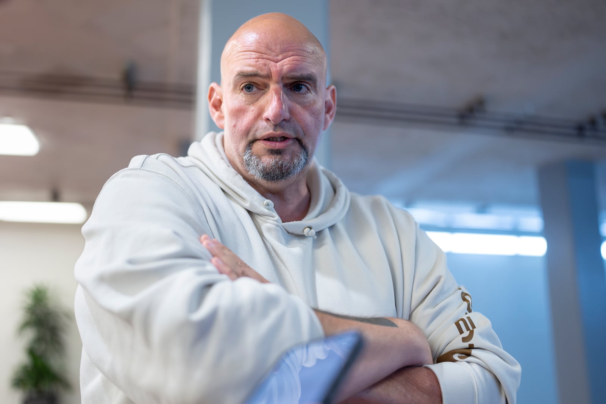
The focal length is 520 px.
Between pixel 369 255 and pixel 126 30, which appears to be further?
pixel 126 30

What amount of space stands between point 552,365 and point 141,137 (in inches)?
216

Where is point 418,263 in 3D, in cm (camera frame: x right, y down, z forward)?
(28, 15, 129)

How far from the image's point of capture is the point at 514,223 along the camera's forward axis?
917cm

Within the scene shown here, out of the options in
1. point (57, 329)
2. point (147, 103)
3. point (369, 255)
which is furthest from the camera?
point (57, 329)

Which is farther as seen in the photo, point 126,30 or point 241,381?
point 126,30

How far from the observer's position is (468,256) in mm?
7770

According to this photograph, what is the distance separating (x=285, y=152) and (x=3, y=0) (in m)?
2.76

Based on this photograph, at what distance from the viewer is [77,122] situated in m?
4.90

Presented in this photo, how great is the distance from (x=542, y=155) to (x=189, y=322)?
6.22 metres

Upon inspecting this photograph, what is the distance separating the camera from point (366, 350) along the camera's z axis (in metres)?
0.89

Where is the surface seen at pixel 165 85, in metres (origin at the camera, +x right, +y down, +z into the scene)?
(-1.14, -0.97, 4.34)

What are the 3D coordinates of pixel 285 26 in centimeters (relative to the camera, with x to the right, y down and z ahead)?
(-4, -45, 133)

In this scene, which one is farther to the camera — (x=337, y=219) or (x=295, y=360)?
(x=337, y=219)

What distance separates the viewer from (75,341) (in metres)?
8.55

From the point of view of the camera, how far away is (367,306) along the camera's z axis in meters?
1.18

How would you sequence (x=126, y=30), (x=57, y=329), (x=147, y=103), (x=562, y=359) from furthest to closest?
(x=57, y=329) → (x=562, y=359) → (x=147, y=103) → (x=126, y=30)

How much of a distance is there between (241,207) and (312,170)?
33cm

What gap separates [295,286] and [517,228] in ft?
29.5

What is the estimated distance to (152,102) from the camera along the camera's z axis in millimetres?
4574

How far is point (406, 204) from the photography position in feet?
25.6

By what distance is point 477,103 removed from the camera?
482cm

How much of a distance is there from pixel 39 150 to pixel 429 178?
15.1ft
